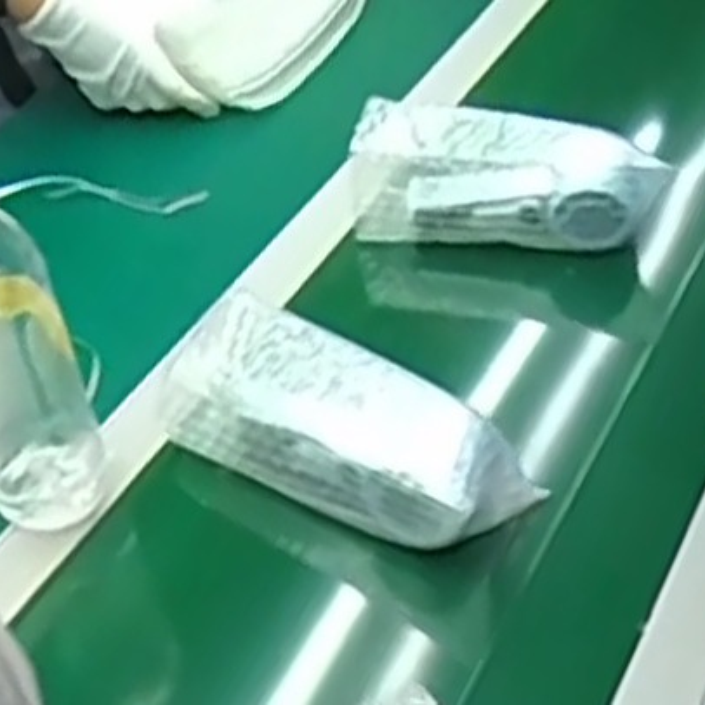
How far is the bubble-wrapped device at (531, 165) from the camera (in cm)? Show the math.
Opposite edges: (348, 152), (676, 169)
Physical span ≈ 22.3 cm
Span in pixels = √((676 - 348)² + (169 - 152)²) = 328 px
Focal length ≈ 1330 px
Distance = focal length · physical span / span in pixels = 1330 · 22.3 / 328 = 90.4 cm
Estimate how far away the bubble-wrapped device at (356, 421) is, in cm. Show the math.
Opposite edges: (182, 344), (530, 507)
Physical span ≈ 21.1 cm
Span in pixels = √((530 - 182)² + (507 - 344)²) = 384 px
Distance = focal length · physical span / span in pixels = 1330 · 21.1 / 384 = 73.1 cm
